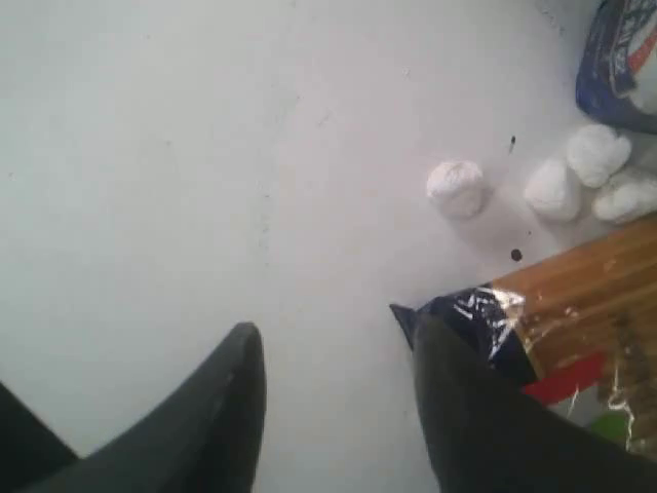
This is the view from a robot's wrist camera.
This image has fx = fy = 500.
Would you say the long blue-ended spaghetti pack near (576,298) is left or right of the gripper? right
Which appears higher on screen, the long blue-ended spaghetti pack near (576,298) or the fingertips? the long blue-ended spaghetti pack near (576,298)
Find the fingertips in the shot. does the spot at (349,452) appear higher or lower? lower
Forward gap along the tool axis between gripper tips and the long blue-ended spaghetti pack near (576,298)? about 53 mm
